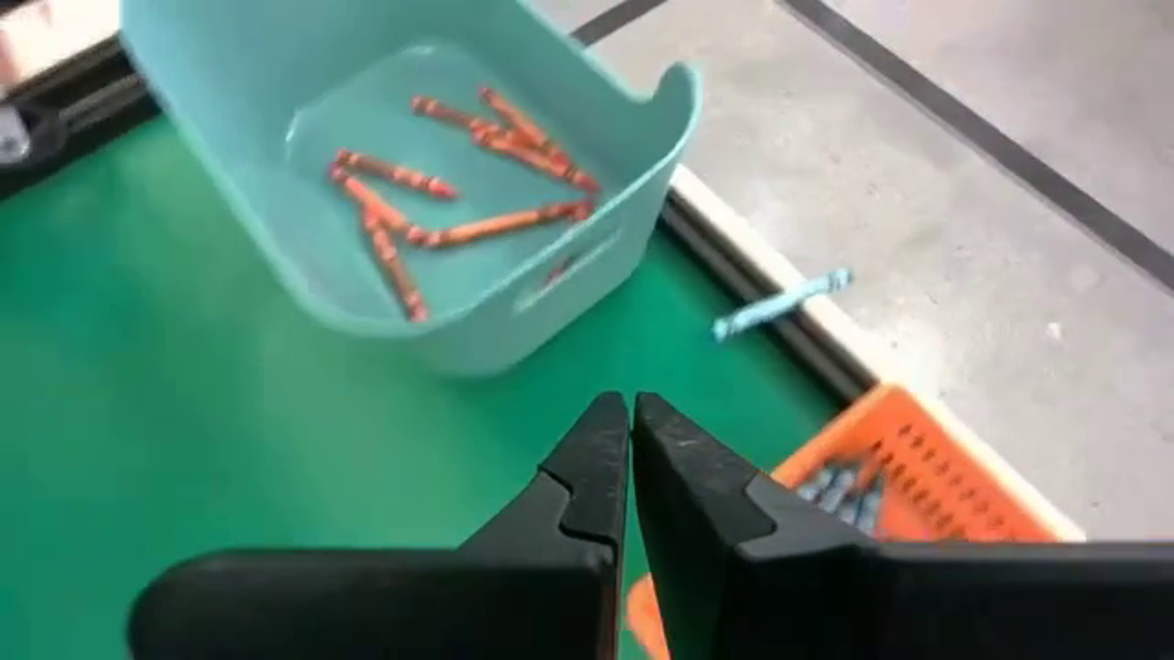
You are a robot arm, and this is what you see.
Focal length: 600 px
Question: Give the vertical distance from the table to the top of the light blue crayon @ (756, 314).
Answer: It reaches 2.5 centimeters.

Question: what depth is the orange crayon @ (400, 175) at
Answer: 37.6 centimeters or so.

